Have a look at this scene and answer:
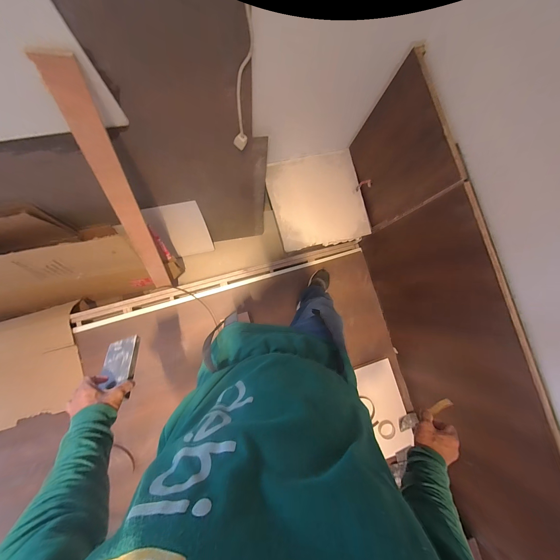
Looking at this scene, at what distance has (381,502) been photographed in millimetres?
198

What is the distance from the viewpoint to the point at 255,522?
165 mm

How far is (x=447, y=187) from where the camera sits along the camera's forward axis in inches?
29.84

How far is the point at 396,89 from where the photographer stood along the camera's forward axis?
2.747 ft

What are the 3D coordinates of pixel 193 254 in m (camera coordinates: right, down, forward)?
(-0.571, -0.166, 1.546)

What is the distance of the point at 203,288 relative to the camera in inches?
49.55

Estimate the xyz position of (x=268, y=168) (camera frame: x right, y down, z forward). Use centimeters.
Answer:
(-5.5, -54.0, 114.5)

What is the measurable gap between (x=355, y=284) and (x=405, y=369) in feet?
1.739

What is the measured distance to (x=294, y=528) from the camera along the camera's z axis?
6.57 inches

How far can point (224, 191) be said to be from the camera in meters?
1.187

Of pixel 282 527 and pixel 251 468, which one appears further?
pixel 251 468

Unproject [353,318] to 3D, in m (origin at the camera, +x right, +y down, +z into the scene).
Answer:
(0.429, 0.224, 1.376)

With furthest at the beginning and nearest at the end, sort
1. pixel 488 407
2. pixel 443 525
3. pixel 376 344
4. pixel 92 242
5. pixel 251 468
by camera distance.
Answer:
pixel 376 344, pixel 92 242, pixel 488 407, pixel 443 525, pixel 251 468

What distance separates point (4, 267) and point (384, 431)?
1.978m

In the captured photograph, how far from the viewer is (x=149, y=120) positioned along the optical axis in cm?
78.2

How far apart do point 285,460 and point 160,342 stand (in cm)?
117.1

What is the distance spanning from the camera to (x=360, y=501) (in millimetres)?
190

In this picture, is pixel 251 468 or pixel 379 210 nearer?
pixel 251 468

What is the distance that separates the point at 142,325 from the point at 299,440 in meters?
1.205

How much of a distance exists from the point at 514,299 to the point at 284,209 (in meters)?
0.899

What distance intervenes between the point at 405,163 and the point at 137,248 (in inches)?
44.93

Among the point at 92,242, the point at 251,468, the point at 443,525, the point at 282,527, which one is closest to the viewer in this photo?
the point at 282,527
